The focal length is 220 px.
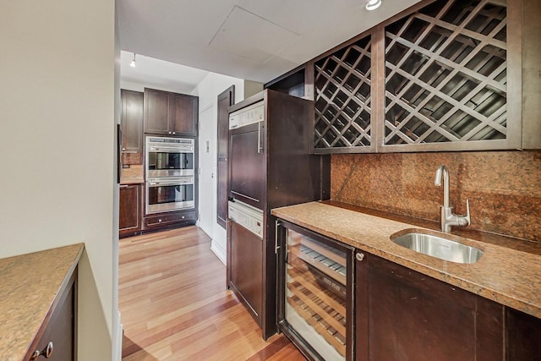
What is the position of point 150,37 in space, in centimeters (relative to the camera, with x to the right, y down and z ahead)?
(-87, -104, 162)

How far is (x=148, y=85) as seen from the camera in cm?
436

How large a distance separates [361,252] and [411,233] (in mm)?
452

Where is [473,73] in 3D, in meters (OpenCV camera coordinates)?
(1.00, -0.53, 1.10)

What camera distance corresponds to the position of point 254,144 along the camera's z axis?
1843mm

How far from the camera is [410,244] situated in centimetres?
138

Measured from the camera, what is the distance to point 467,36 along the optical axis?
1127 millimetres

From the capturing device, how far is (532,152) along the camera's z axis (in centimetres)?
114

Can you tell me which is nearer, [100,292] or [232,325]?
[100,292]

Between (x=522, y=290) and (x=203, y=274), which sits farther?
(x=203, y=274)

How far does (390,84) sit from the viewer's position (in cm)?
145

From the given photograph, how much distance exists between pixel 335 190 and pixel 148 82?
13.3 feet

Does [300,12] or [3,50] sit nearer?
[3,50]

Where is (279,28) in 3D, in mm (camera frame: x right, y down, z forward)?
(60, -1036, 1519)

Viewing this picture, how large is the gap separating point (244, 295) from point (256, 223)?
73 cm

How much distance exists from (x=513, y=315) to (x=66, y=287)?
161 cm

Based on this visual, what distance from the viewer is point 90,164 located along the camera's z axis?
3.82ft

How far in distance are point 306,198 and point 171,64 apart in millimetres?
2932

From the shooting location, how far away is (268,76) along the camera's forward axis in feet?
7.81

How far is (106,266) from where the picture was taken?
3.97 ft

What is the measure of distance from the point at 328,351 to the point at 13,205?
1837 mm

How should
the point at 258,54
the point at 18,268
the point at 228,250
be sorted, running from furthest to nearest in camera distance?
the point at 228,250, the point at 258,54, the point at 18,268

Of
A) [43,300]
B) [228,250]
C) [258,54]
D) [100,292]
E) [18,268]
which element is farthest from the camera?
[228,250]
